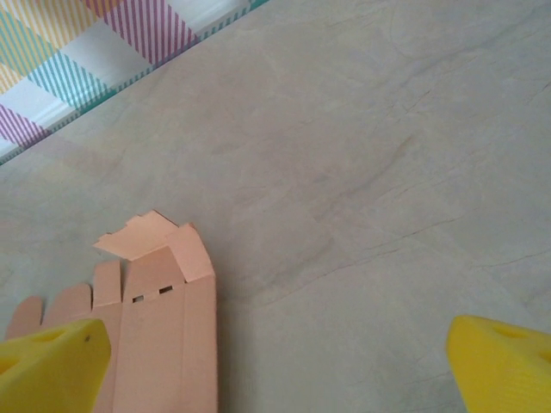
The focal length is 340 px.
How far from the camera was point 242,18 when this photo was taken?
0.410 meters

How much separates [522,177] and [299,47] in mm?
235

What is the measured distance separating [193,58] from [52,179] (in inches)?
11.42

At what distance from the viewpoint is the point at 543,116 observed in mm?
209

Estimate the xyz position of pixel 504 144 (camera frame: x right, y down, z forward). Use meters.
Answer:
(0.149, -0.040, 0.214)

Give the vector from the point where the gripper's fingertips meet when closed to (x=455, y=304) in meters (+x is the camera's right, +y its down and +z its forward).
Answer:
(0.107, 0.022, 0.105)

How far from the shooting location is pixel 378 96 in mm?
274

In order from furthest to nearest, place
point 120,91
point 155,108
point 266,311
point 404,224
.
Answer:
point 120,91
point 155,108
point 266,311
point 404,224

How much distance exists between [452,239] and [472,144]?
67mm

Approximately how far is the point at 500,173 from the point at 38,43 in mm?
560

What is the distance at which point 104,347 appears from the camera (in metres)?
0.094

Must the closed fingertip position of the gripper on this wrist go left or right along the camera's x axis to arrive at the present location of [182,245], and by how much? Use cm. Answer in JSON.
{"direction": "left", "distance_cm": 7.4}

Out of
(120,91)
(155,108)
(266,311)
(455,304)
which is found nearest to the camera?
(455,304)

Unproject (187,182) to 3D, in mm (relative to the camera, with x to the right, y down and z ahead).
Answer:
(-88, -26, 354)

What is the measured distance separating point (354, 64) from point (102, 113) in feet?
1.273

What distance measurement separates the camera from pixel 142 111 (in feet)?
1.478

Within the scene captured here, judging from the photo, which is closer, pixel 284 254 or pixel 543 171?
pixel 543 171

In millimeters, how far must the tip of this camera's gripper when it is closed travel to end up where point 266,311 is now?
170

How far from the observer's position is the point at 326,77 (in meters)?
0.309

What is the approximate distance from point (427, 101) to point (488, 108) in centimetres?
4.1

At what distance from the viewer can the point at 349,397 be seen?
0.684ft

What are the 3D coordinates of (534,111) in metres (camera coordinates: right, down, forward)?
(0.167, -0.061, 0.213)

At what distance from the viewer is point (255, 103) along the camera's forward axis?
0.345m

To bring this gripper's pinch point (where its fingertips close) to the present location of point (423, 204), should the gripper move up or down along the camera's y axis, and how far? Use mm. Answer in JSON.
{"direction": "up", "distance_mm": 37}

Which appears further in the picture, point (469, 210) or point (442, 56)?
point (442, 56)

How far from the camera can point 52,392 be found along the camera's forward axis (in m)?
0.073

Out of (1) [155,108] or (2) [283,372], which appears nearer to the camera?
(2) [283,372]
